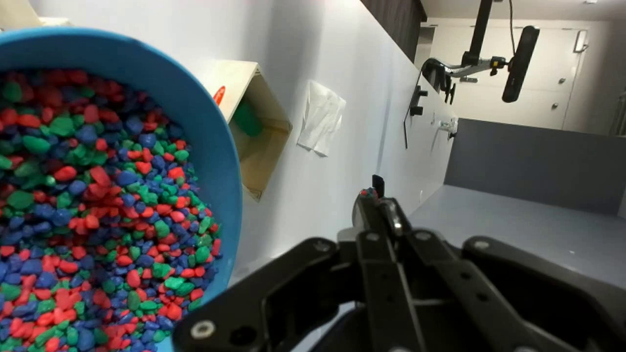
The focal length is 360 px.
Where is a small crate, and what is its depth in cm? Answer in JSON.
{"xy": [235, 75], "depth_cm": 43.0}
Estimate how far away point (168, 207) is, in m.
0.190
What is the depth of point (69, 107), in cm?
14.2
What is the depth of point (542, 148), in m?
3.301
